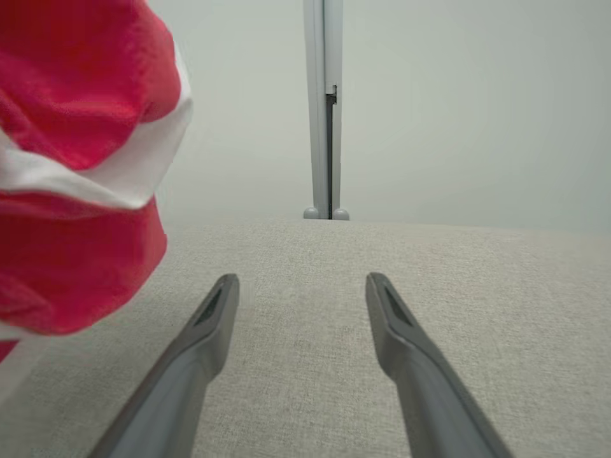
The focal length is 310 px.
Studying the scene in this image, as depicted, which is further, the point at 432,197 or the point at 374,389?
the point at 432,197

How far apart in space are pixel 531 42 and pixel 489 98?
105 millimetres

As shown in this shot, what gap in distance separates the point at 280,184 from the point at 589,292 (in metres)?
0.623

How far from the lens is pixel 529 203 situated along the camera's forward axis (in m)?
0.692

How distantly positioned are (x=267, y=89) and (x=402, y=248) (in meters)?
0.506

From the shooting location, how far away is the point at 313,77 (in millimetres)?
668

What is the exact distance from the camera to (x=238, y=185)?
807 mm

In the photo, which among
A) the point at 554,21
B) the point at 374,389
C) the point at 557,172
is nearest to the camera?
the point at 374,389

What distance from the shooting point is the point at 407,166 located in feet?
2.332

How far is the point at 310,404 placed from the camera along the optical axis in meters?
0.180

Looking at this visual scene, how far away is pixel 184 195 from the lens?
852 mm

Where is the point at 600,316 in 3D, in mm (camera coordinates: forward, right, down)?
(242, 231, 68)

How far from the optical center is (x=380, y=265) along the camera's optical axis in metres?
0.311

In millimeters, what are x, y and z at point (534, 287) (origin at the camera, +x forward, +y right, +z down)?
(277, 202, 51)

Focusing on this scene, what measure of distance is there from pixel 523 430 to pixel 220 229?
0.353 metres

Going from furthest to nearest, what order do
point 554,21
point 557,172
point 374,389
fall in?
point 557,172
point 554,21
point 374,389

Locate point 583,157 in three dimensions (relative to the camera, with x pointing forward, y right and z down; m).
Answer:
(0.633, 0.546, -0.141)

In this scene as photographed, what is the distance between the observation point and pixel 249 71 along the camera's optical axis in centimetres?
68.3

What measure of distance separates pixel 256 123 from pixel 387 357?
2.341 feet

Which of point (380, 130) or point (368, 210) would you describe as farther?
point (368, 210)

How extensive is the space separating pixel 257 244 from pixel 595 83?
0.674m

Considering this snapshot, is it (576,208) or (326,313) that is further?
(576,208)

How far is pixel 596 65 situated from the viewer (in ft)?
1.858
